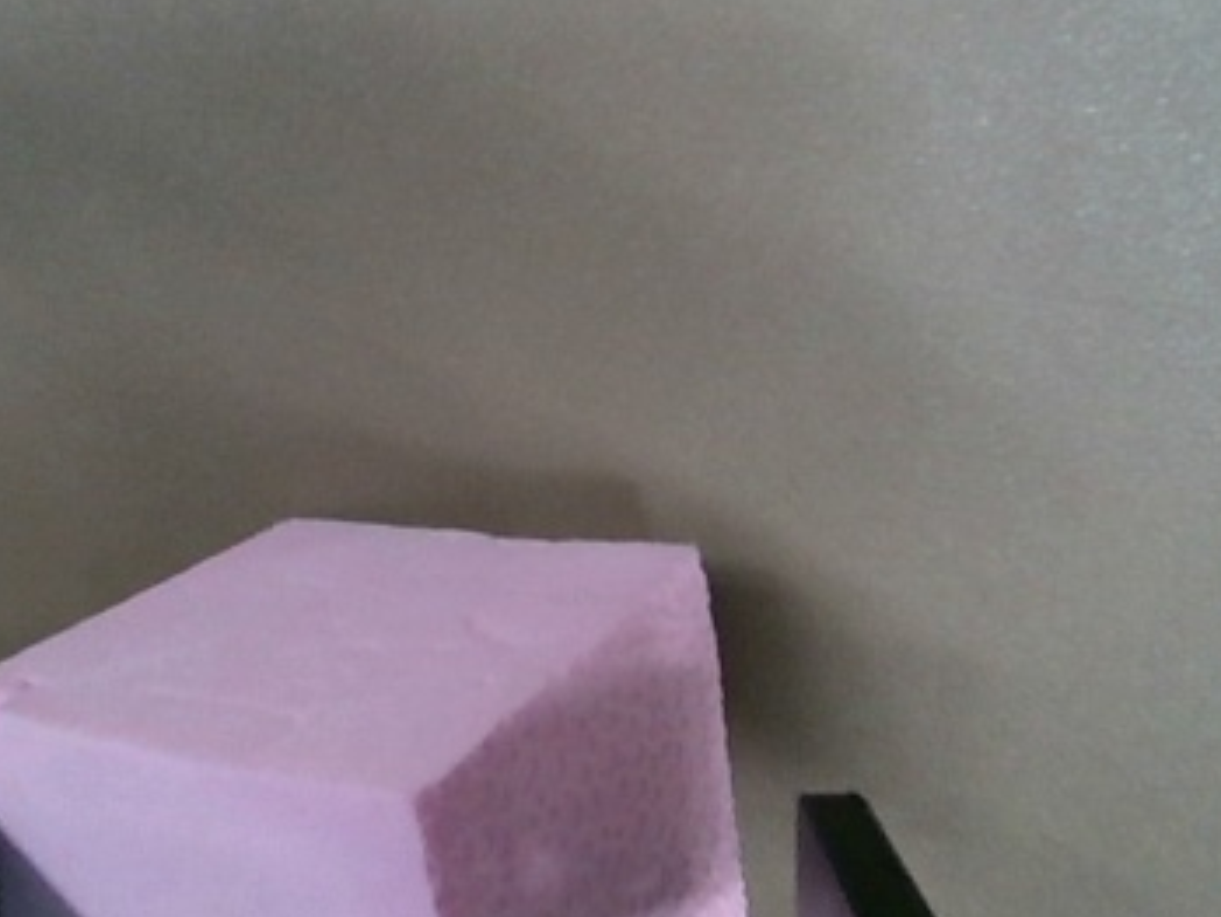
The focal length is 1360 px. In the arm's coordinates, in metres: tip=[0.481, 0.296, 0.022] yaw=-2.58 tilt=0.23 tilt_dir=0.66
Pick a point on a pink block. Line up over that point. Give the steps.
Pink block: pixel (362, 810)
Where the gripper would land: (402, 820)
Offset right in the picture ≈ 0.010 m (measured in the arm's xy plane; from this camera angle, the point appears left of the landing spot)
Offset up in the picture ≈ 0.025 m
Picture right, in the arm's axes = (cos(yaw), sin(yaw)) = (cos(-2.58), sin(-2.58)) = (-0.846, -0.533)
Picture up, in the arm's axes = (-sin(yaw), cos(yaw)) = (0.533, -0.846)
Move = offset right × picture right + offset up × picture up = 0.010 × (-0.846, -0.533) + 0.025 × (0.533, -0.846) = (0.005, -0.026) m
Target = tip + move = (0.481, 0.296) + (0.005, -0.026) = (0.486, 0.270) m
Length of the move = √(0.005² + (-0.026)²) = 0.026 m
Lined up before the move (within 0.02 m)? 0.026 ≥ 0.02, so no
